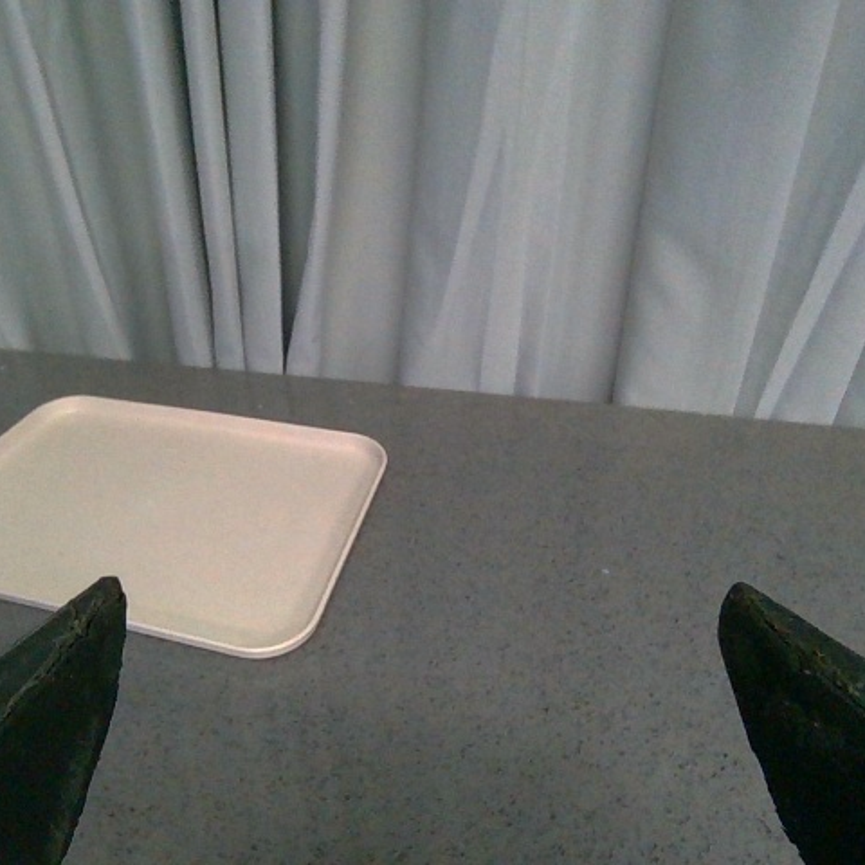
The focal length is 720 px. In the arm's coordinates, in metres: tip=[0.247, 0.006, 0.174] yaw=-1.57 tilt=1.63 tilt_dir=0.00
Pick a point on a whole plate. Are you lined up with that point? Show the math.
Whole plate: at (148, 512)
Spot straight below the gripper: below the picture
Gap right in the picture ~ -0.165 m
Gap up in the picture ~ 0.352 m
Picture right, in the arm's axes = (cos(yaw), sin(yaw)) = (cos(-1.57), sin(-1.57)) = (0.001, -1.000)
Picture up, in the arm's axes = (-sin(yaw), cos(yaw)) = (1.000, 0.001)
Move = gap right * picture right + gap up * picture up = -0.165 * (0.001, -1.000) + 0.352 * (1.000, 0.001) = (0.352, 0.165) m
Goal = tip + move = (0.247, 0.006) + (0.352, 0.165) = (0.599, 0.171) m
Distance to move = sqrt(0.352**2 + 0.165**2) = 0.389 m
Lined up (within 0.02 m)? 0.389 >= 0.02, so no
